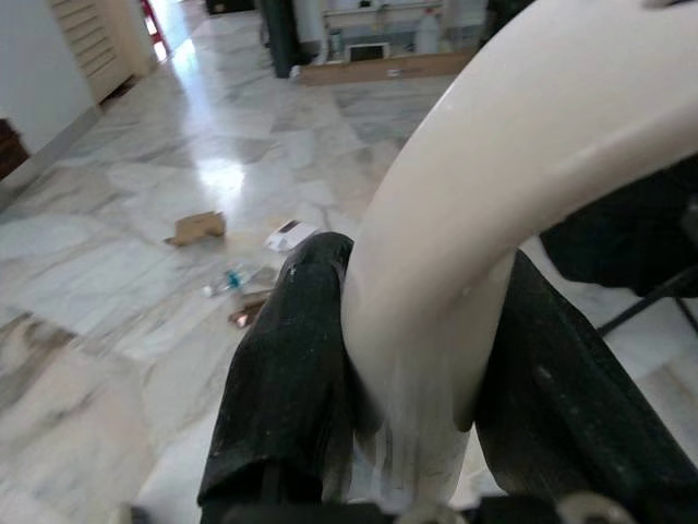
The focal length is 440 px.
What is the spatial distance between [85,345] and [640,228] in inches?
51.30

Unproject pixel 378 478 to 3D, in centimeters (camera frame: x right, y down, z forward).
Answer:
(0.5, 3.9, 7.8)

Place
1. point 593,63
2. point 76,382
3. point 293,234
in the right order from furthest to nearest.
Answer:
point 293,234
point 76,382
point 593,63

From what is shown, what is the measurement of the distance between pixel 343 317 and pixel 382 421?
0.72 inches

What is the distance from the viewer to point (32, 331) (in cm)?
114.3

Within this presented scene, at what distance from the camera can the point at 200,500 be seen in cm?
6.0

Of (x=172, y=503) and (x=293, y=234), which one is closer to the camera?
(x=172, y=503)

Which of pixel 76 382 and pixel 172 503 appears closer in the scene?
pixel 172 503

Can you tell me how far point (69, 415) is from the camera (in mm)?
951

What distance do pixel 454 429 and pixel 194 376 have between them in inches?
40.21

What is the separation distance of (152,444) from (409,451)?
97.9 centimetres

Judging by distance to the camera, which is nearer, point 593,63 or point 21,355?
point 593,63

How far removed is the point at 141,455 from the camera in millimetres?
878

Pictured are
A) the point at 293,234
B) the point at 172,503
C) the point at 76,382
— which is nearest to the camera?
the point at 172,503

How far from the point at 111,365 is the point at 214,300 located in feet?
0.905

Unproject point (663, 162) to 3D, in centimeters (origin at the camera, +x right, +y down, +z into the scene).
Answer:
(4.1, -1.2, 5.8)

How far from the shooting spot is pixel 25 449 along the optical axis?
90.9 cm

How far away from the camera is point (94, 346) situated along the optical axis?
1.082m

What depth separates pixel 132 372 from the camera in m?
1.015

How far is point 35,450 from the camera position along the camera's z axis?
905 mm

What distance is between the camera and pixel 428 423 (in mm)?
67

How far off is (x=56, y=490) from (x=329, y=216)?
0.931 m

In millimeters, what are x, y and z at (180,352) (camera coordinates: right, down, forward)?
(-399, 229, 1046)
